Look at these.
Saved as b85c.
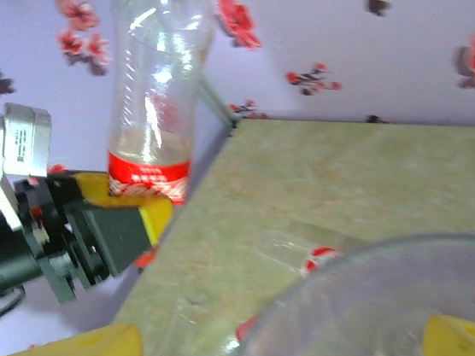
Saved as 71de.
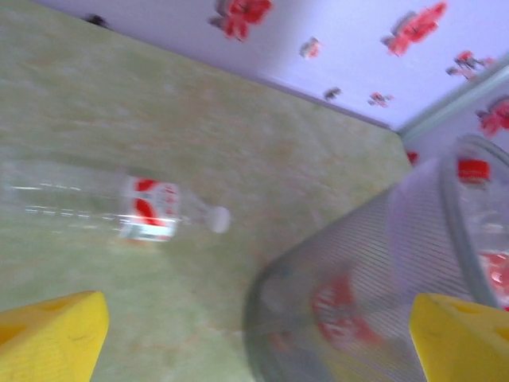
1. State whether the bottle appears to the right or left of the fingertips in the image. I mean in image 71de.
left
